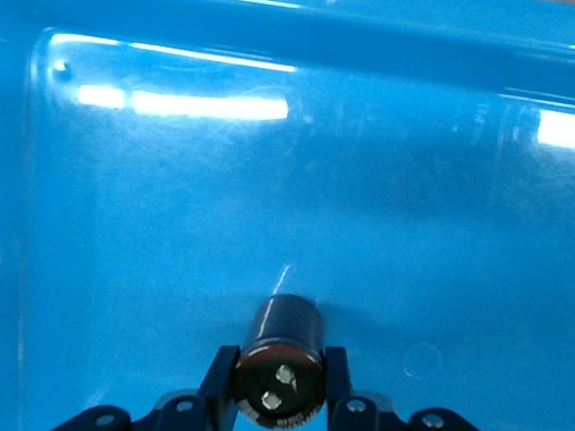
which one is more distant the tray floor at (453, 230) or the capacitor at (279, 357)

The tray floor is deeper.

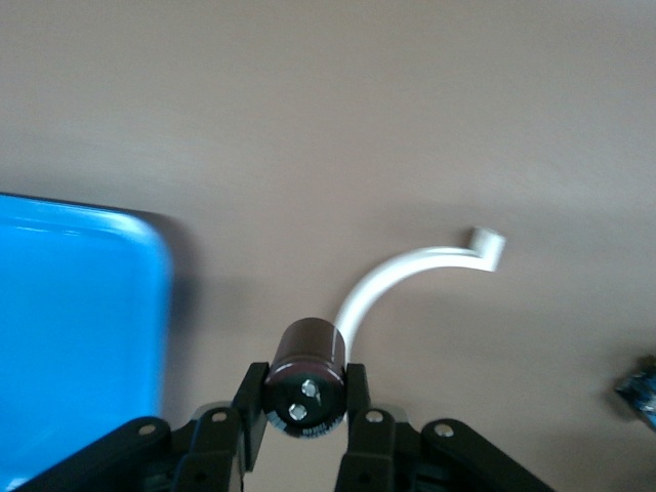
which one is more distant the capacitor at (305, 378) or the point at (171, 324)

The point at (171, 324) is deeper.

